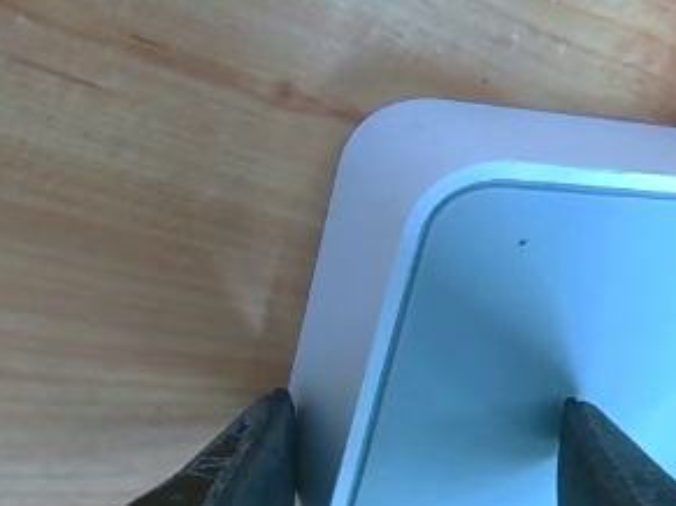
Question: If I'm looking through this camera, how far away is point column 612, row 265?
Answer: 13.2 centimeters

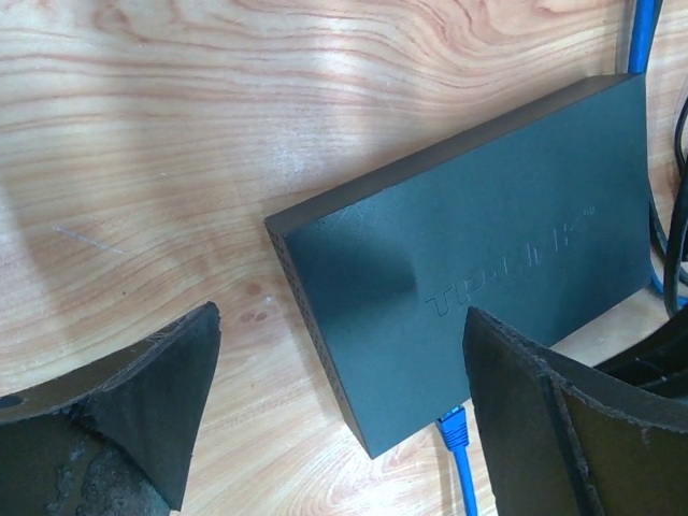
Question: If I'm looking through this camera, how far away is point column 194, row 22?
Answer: 13.7 centimeters

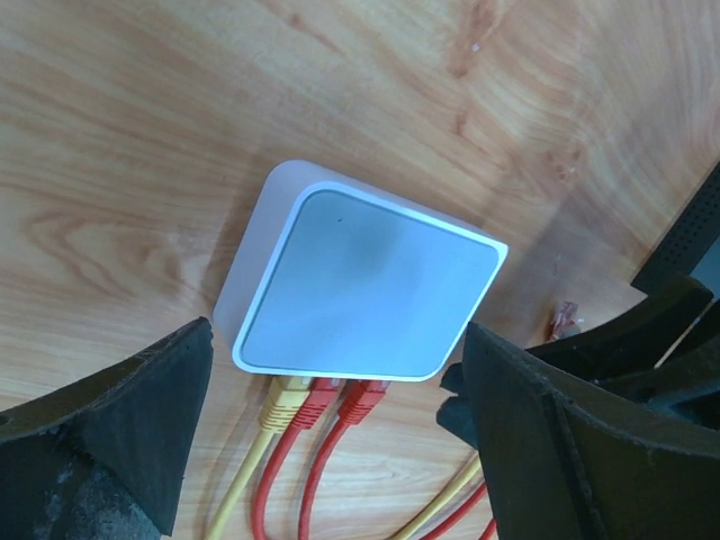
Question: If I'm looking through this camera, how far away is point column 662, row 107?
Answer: 25.0 centimeters

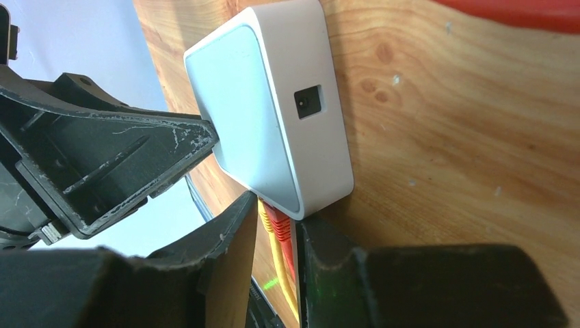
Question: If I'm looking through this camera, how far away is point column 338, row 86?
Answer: 9.3 centimeters

